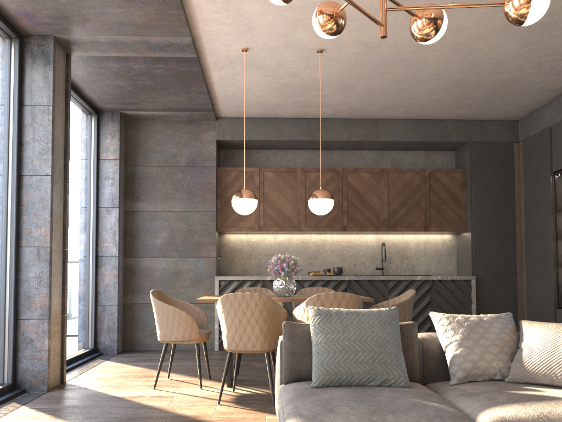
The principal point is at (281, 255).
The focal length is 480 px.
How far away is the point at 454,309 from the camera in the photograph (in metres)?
6.33

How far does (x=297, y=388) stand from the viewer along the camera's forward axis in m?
2.54

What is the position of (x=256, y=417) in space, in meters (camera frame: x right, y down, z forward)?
(-0.17, 1.10, 3.29)

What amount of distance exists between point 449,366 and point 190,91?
13.5 ft

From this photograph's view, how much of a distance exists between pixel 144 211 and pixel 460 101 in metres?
4.18

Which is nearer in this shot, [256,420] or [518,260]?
[256,420]

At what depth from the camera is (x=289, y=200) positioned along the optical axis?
21.5ft

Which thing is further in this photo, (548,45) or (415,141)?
(415,141)

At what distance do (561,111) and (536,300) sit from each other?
90.1 inches

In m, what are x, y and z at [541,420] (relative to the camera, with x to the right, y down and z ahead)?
(1.11, 0.70, 2.07)

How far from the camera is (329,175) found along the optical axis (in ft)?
21.6

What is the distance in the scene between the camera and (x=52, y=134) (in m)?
4.11

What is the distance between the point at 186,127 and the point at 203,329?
307cm

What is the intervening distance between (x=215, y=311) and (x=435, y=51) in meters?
3.85

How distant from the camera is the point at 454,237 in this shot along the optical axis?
22.8 ft

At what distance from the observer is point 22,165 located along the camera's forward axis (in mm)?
4072

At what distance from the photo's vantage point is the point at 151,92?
542cm

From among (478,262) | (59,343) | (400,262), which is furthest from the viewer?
(400,262)

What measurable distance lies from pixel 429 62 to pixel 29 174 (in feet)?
12.6

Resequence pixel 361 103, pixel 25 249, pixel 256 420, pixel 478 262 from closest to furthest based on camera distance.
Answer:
pixel 256 420, pixel 25 249, pixel 361 103, pixel 478 262

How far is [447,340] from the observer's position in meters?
2.79

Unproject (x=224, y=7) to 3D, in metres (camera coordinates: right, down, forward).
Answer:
(-0.44, -1.94, 3.80)

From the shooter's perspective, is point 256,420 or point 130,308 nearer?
point 256,420
